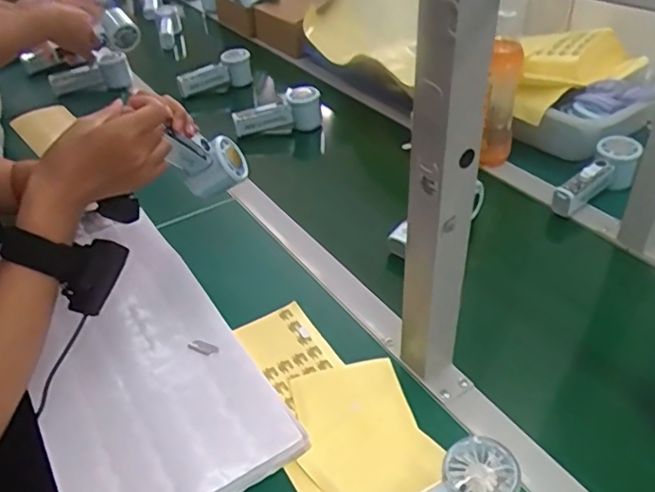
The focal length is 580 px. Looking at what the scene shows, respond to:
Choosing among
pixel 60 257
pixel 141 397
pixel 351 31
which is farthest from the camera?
pixel 351 31

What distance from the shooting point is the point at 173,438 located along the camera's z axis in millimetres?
543

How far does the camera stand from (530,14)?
46.44 inches

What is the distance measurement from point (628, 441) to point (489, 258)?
607 millimetres

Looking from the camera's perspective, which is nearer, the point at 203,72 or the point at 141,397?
the point at 141,397

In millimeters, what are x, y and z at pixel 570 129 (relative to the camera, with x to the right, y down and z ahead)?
(370, -178, 885)

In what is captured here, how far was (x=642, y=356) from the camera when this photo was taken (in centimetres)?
81.7

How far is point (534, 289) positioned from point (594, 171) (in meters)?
0.633

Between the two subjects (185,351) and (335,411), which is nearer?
(335,411)

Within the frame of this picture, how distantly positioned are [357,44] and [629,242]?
0.862 m

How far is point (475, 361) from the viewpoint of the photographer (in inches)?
60.77

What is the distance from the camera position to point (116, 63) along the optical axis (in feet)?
4.114

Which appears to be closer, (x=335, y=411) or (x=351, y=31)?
(x=335, y=411)

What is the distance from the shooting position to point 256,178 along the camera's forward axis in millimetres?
1075

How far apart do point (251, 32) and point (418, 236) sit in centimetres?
112.4

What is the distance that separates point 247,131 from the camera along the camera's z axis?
3.385ft

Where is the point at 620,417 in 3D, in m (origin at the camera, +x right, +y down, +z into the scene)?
(0.442, 0.259, 0.877)

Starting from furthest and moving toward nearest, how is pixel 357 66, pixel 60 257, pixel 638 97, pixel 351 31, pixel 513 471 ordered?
1. pixel 351 31
2. pixel 357 66
3. pixel 638 97
4. pixel 60 257
5. pixel 513 471

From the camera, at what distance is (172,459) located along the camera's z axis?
1.729ft

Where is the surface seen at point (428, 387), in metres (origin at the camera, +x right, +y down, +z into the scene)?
(0.099, 0.139, 0.572)

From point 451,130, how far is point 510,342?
3.770 ft

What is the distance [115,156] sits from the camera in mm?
522

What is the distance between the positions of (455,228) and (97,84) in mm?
1093
